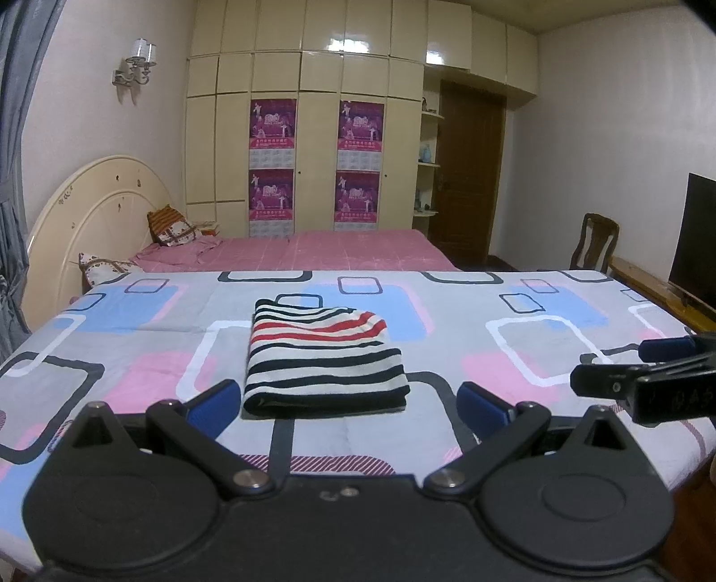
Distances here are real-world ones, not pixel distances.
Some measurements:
Euclidean the spot at (229, 72)–the spot at (309, 49)	0.69 metres.
less depth (the spot at (309, 49) vs the spot at (95, 115))	The spot at (95, 115).
camera range to the spot at (195, 177)	2.48 metres.
the spot at (297, 151) distance to camera	2.55 metres.
depth to the spot at (229, 72)	2.13 metres.
the spot at (196, 169) camera distance	2.45 metres.
